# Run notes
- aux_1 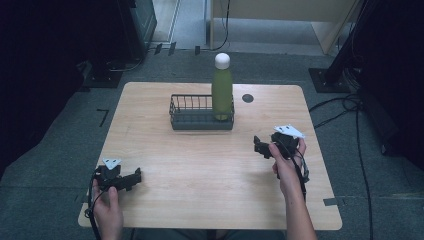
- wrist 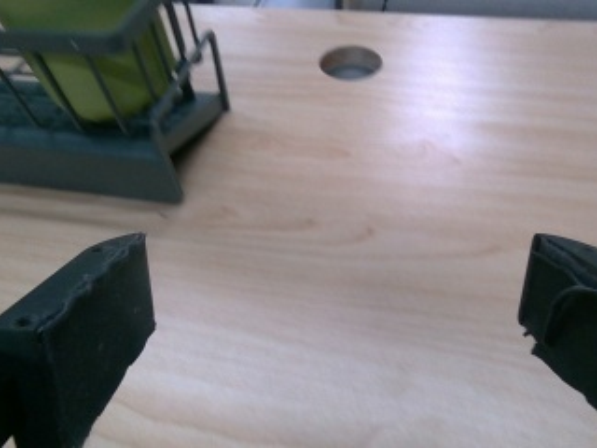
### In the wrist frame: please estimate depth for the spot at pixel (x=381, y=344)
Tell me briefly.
7.9 inches.

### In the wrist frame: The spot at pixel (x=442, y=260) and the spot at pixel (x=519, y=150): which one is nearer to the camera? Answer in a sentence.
That would be the spot at pixel (x=442, y=260).

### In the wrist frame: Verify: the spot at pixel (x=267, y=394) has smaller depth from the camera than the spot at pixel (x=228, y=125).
Yes.

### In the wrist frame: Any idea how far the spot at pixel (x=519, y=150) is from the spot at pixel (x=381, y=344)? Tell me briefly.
About 6.8 inches, straight-line.

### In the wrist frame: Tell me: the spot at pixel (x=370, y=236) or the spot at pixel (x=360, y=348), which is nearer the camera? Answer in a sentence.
The spot at pixel (x=360, y=348) is nearer the lens.

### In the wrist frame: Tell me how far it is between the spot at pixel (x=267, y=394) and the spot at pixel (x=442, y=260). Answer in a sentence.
It's about 4.7 inches.

